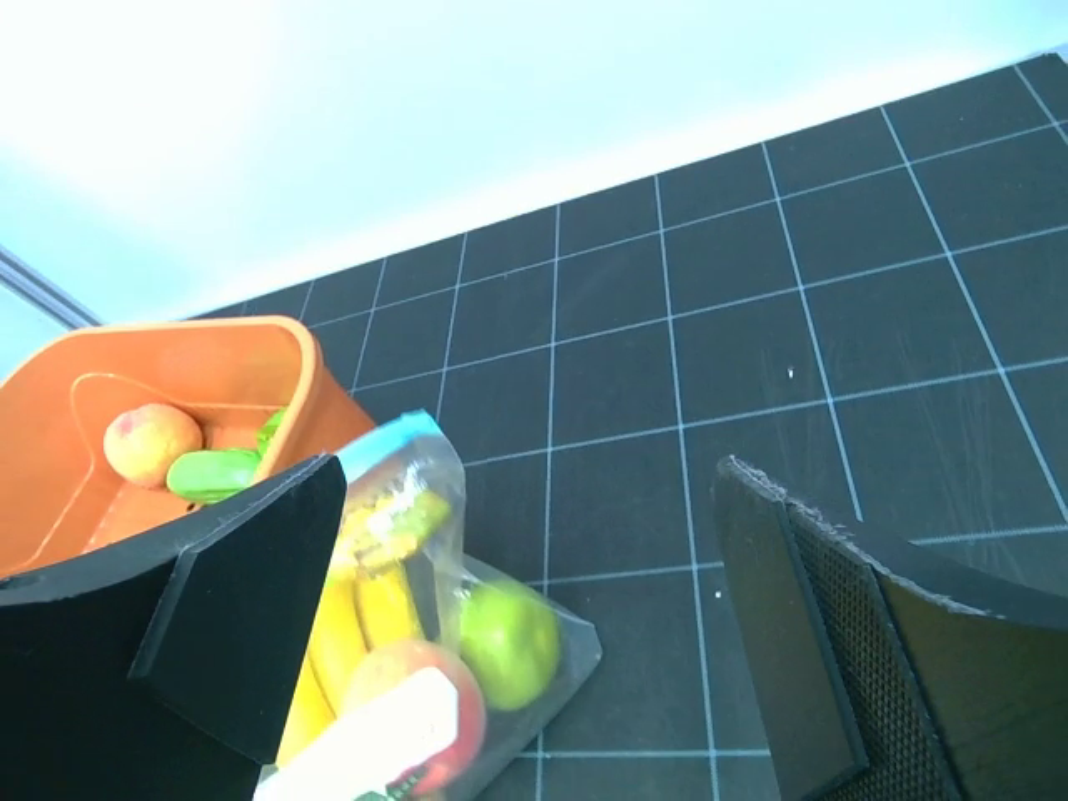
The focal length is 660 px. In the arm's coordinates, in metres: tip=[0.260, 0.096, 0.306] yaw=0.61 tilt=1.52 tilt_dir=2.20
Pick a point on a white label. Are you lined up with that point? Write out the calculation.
White label: at (359, 751)
Going straight down, the gripper lands at: (738, 721)
Gap right in the image ≈ -0.156 m
Gap up in the image ≈ -0.025 m
Image right, in the arm's axes = (cos(yaw), sin(yaw)) = (cos(0.61), sin(0.61)) = (0.820, 0.573)
Image up, in the arm's axes = (-sin(yaw), cos(yaw)) = (-0.573, 0.820)
Move = gap right × image right + gap up × image up = -0.156 × (0.820, 0.573) + (-0.025) × (-0.573, 0.820) = (-0.114, -0.110) m
Target = tip + move = (0.260, 0.096) + (-0.114, -0.110) = (0.146, -0.014) m
Distance to move = √((-0.114)² + (-0.110)²) = 0.158 m
Lined up (within 0.02 m)? 0.158 ≥ 0.02, so no
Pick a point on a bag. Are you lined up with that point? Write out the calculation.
Bag: at (418, 651)
Going straight down, the gripper lands at: (738, 721)
Gap right in the image ≈ -0.126 m
Gap up in the image ≈ 0.015 m
Image right, in the arm's axes = (cos(yaw), sin(yaw)) = (cos(0.61), sin(0.61)) = (0.820, 0.573)
Image up, in the arm's axes = (-sin(yaw), cos(yaw)) = (-0.573, 0.820)
Move = gap right × image right + gap up × image up = -0.126 × (0.820, 0.573) + 0.015 × (-0.573, 0.820) = (-0.112, -0.060) m
Target = tip + move = (0.260, 0.096) + (-0.112, -0.060) = (0.148, 0.036) m
Distance to move = √((-0.112)² + (-0.060)²) = 0.127 m
Lined up (within 0.02 m)? 0.127 ≥ 0.02, so no
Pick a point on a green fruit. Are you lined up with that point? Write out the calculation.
Green fruit: at (506, 643)
Going straight down, the gripper lands at: (738, 721)
Gap right in the image ≈ -0.109 m
Gap up in the image ≈ 0.035 m
Image right, in the arm's axes = (cos(yaw), sin(yaw)) = (cos(0.61), sin(0.61)) = (0.820, 0.573)
Image up, in the arm's axes = (-sin(yaw), cos(yaw)) = (-0.573, 0.820)
Move = gap right × image right + gap up × image up = -0.109 × (0.820, 0.573) + 0.035 × (-0.573, 0.820) = (-0.109, -0.034) m
Target = tip + move = (0.260, 0.096) + (-0.109, -0.034) = (0.151, 0.062) m
Distance to move = √((-0.109)² + (-0.034)²) = 0.114 m
Lined up (within 0.02 m)? 0.114 ≥ 0.02, so no
